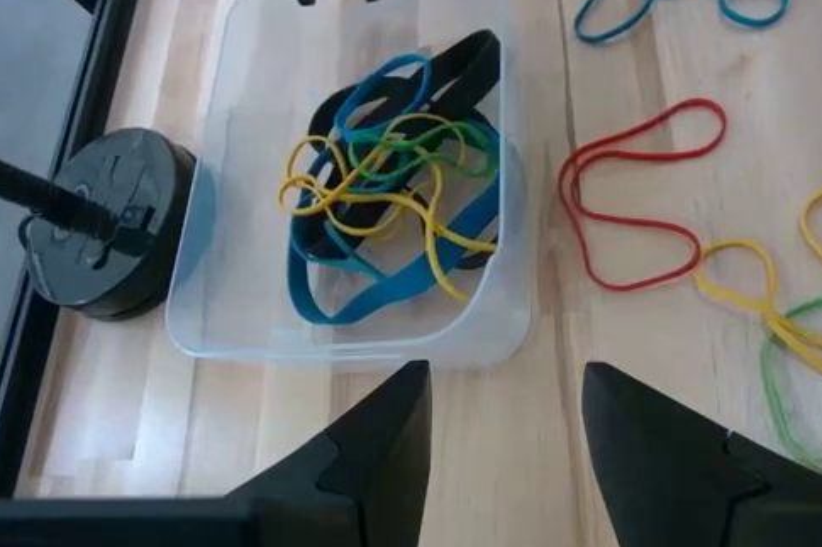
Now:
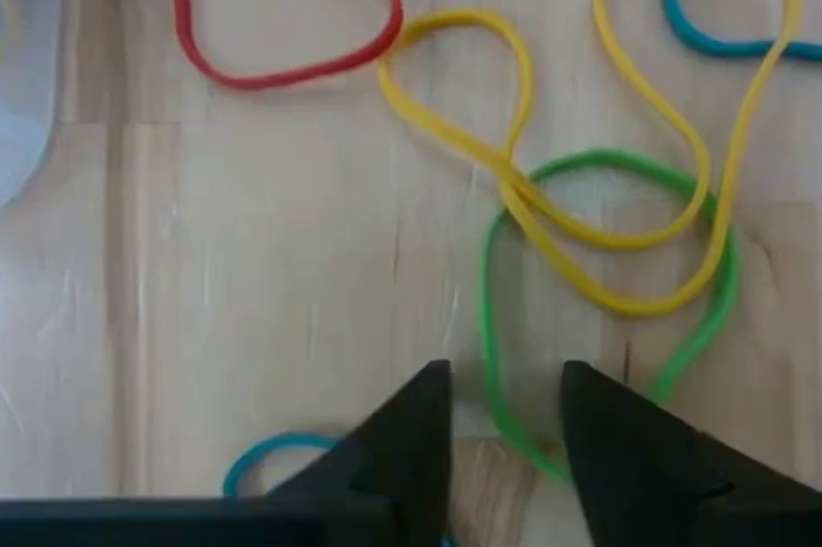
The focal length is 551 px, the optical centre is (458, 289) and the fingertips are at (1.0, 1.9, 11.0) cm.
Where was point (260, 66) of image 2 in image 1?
[629, 279]
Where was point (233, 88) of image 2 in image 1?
[615, 291]
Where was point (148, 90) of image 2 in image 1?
[571, 296]
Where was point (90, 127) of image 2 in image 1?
[546, 316]
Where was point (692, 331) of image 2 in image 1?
out of view
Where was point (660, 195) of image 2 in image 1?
out of view
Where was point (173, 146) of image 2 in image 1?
[587, 321]
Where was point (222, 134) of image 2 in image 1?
[613, 313]
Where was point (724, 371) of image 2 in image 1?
out of view
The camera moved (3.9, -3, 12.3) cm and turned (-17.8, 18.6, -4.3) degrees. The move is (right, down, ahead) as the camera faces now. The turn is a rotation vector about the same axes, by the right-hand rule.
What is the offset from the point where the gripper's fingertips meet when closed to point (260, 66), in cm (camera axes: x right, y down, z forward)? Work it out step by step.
In image 1: (629, 279)
Lens distortion: small
With the camera's turn undone = (629, 279) rotated by (17.8, -18.6, 4.3) degrees = (454, 111)
Disparity in x = 454 - 260 = 194 px
Pixels from centre = 454 - 458 = -4 px
Depth = (focal length * move right - pixels from centre * move ahead) / disparity = (551 * 3.9 - (-4) * 12.3) / 194 = (2148.9 - (-49.2)) / 194 = 2198.1 / 194 = 11.3 cm
Right of the camera = (x - centre x) * depth / focal length = (260 - 458) * 11.3 / 551 = -4.1 cm
Down from the camera = (y - centre y) * depth / focal length = (66 - 289) * 11.3 / 551 = -4.6 cm
Offset = (right, down, depth) - fingertips = (-4.1, -4.6, 11.3) - (1.0, 1.9, 11.0) = (-5.1, -6.5, 0.3) cm
Between the fingers? no
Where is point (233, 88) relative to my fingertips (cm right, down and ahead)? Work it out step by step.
In image 1: (615, 291)
Lens distortion: small
With the camera's turn undone = (615, 291) rotated by (17.8, -18.6, 4.3) degrees = (440, 122)
Disparity in x = 440 - 233 = 207 px
Pixels from centre = 440 - 458 = -18 px
Depth = (focal length * move right - pixels from centre * move ahead) / disparity = (551 * 3.9 - (-18) * 12.3) / 207 = (2148.9 - (-221.4)) / 207 = 2370.3 / 207 = 11.5 cm
Right of the camera = (x - centre x) * depth / focal length = (233 - 458) * 11.5 / 551 = -4.7 cm
Down from the camera = (y - centre y) * depth / focal length = (88 - 289) * 11.5 / 551 = -4.2 cm
Offset = (right, down, depth) - fingertips = (-4.7, -4.2, 11.5) - (1.0, 1.9, 11.0) = (-5.7, -6.1, 0.5) cm
Between the fingers? no
